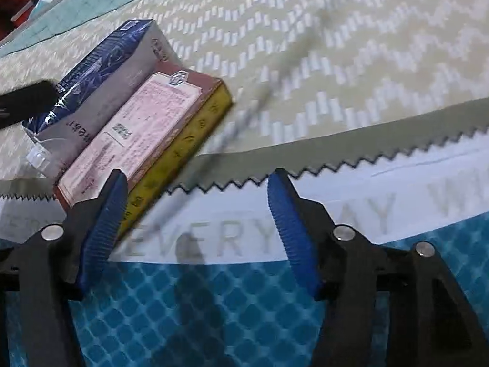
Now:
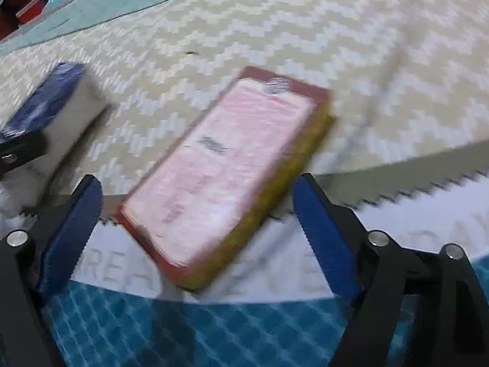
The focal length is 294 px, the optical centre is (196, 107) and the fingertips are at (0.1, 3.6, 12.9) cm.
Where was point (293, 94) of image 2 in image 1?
[188, 85]
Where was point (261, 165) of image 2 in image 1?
[150, 146]
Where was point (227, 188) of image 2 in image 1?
[124, 165]
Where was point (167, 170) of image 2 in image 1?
[88, 152]
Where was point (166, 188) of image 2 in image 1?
[87, 166]
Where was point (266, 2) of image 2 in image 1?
out of view
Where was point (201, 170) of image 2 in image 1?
[111, 151]
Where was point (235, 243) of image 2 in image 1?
[133, 211]
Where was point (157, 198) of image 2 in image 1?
[80, 174]
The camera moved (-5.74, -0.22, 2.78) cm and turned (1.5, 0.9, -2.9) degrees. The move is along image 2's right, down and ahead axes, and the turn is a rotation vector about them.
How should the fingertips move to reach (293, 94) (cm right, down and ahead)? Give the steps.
Same point in image 1: (188, 85)
Lens distortion: small
Corrected for the turn = (188, 85) rotated by (-1.5, -0.9, 2.9) degrees = (184, 92)
Parallax in x = 184 − 293 = -109 px
Pixels from centre = 184 − 196 = -12 px
Depth = (focal length × move right − pixels from centre × move ahead) / parallax = (294 × (-5.74) − (-12) × 2.78) / (-109) = (-1687.56 − (-33.36)) / (-109) = -1654.2 / (-109) = 15.2 cm
Right of the camera ≈ 5.2 cm
Down from the camera ≈ -0.7 cm
Offset = (right, down, depth) − fingertips = (5.2, -0.7, 15.2) − (0.1, 3.6, 12.9) = (5.1, -4.3, 2.3) cm
Between the fingers? no
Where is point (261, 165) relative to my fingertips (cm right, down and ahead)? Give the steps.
Same point in image 1: (150, 146)
Lens distortion: small
Corrected for the turn = (150, 146) rotated by (-1.5, -0.9, 2.9) degrees = (143, 151)
Parallax in x = 143 − 261 = -118 px
Pixels from centre = 143 − 196 = -53 px
Depth = (focal length × move right − pixels from centre × move ahead) / parallax = (294 × (-5.74) − (-53) × 2.78) / (-118) = (-1687.56 − (-147.34)) / (-118) = -1540.22 / (-118) = 13.1 cm
Right of the camera = (x − centre x) × depth / focal length = (261 − 196) × 13.1 / 294 = 2.9 cm
Down from the camera = (y − centre y) × depth / focal length = (165 − 107) × 13.1 / 294 = 2.6 cm
Offset = (right, down, depth) − fingertips = (2.9, 2.6, 13.1) − (0.1, 3.6, 12.9) = (2.8, -1.0, 0.2) cm
Between the fingers? maybe
